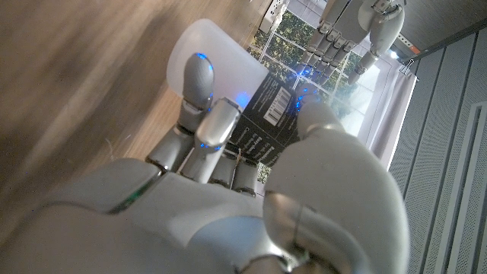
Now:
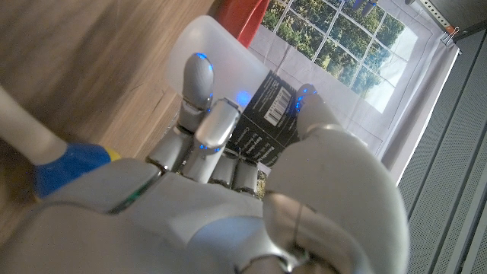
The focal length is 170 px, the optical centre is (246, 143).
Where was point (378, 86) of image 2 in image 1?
[349, 115]
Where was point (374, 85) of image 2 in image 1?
[346, 115]
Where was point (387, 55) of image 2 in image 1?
[355, 87]
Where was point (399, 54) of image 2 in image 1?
[365, 85]
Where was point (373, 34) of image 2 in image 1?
[340, 70]
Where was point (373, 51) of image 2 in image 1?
[342, 84]
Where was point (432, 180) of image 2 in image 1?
[412, 190]
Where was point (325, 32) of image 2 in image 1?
[298, 72]
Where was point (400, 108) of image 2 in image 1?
[371, 133]
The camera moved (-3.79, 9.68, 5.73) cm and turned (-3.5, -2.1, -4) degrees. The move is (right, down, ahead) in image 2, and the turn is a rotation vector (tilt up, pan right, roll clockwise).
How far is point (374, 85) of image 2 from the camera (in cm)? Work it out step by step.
Same point in image 1: (346, 115)
Lens distortion: small, but non-square pixels can throw off triangulation
Depth ≈ 76.9 cm
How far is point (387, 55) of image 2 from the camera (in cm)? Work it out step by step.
Same point in image 1: (355, 87)
Lens distortion: small, but non-square pixels can throw off triangulation
Depth ≈ 78.0 cm
